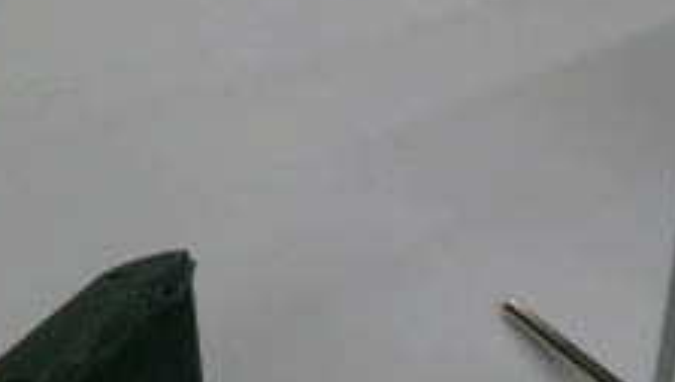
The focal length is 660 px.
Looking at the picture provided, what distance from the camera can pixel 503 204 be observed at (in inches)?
9.44

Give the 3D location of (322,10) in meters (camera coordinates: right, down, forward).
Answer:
(-0.007, -0.094, 0.356)

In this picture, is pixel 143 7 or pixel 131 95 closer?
pixel 131 95

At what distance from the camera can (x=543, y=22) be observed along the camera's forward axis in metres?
0.34

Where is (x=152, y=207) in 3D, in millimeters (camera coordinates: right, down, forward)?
(-67, 7, 248)

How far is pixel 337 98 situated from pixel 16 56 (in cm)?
15.7

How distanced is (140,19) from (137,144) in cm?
10.5

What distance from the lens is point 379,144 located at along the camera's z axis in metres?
0.27

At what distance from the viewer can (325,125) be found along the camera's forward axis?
0.919 ft

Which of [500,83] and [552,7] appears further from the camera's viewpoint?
[552,7]

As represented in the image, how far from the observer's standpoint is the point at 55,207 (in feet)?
0.82

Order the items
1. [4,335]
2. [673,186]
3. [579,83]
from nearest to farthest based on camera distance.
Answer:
1. [4,335]
2. [673,186]
3. [579,83]

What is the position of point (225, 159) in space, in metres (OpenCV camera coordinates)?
(-0.043, -0.012, 0.267)

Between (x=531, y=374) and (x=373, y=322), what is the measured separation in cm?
5.1

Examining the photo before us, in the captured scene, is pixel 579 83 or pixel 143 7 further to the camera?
pixel 143 7

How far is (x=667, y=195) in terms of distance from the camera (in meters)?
0.24

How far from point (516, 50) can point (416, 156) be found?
0.317ft

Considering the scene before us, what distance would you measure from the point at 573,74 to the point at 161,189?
190 millimetres

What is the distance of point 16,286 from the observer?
0.734 feet

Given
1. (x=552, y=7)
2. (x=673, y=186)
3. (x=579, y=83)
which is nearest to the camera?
(x=673, y=186)

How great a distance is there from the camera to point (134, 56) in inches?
12.91

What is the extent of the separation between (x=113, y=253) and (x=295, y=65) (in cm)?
13.0

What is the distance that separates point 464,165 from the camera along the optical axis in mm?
257
